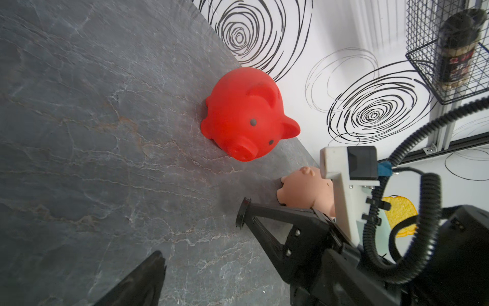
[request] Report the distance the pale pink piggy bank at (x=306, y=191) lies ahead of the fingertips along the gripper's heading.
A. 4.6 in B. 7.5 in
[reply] B
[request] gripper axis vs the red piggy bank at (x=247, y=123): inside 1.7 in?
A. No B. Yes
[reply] B
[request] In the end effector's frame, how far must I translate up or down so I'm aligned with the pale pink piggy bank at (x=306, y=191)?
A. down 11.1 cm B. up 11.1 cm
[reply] A
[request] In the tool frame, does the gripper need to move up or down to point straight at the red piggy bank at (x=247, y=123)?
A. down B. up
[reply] B
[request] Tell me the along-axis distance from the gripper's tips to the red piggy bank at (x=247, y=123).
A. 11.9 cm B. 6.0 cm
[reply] A
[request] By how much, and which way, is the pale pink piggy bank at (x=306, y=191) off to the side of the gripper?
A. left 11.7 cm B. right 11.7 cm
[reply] B
